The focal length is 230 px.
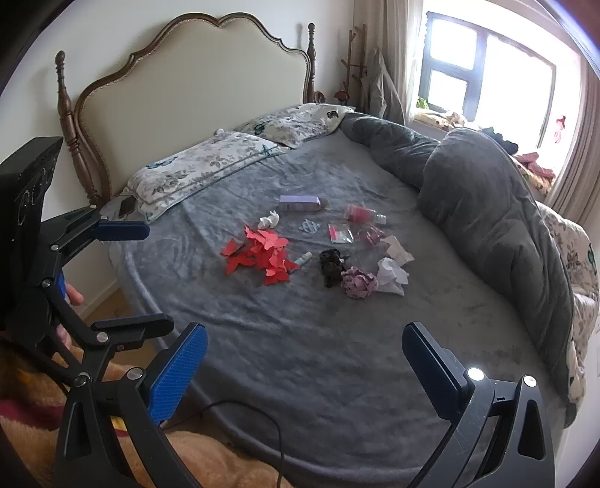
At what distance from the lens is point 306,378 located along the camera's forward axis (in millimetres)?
347

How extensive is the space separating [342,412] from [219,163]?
2.834 feet

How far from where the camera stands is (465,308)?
1.422ft

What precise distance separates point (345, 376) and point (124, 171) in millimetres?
1154

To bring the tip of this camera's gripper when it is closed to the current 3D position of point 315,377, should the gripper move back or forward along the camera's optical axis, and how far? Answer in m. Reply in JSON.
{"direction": "forward", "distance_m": 0.219}

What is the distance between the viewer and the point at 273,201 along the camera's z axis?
703 millimetres

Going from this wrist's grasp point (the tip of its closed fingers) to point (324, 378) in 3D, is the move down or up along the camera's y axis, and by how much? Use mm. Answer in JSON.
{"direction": "down", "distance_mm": 167}

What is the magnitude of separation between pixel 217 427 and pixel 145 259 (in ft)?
1.50

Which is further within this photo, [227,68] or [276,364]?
[227,68]

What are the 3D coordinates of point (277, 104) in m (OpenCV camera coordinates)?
(-0.167, -1.027, 1.317)

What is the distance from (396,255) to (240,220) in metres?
0.42

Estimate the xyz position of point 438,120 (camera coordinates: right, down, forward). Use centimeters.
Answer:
(141.1, -141.0, 178.3)

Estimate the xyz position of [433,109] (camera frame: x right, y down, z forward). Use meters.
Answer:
(1.821, -2.037, 2.342)

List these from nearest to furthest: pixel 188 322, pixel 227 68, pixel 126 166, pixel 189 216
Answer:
pixel 188 322 < pixel 189 216 < pixel 126 166 < pixel 227 68

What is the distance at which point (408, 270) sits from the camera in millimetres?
518

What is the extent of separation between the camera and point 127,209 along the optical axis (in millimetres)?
683

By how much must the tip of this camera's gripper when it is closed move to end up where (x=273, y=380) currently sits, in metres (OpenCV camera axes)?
(-0.049, 0.170, 0.213)

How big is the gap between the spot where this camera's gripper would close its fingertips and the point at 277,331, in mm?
299

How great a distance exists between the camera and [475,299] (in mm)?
448

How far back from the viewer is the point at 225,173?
2.666 feet

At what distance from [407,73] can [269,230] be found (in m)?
2.26

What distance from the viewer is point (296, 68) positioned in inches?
49.36

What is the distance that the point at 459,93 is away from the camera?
195.8 cm

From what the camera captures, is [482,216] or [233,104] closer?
[482,216]

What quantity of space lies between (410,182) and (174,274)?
845mm

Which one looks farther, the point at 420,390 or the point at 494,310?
the point at 494,310

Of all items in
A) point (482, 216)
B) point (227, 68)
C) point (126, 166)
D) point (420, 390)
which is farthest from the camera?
point (227, 68)
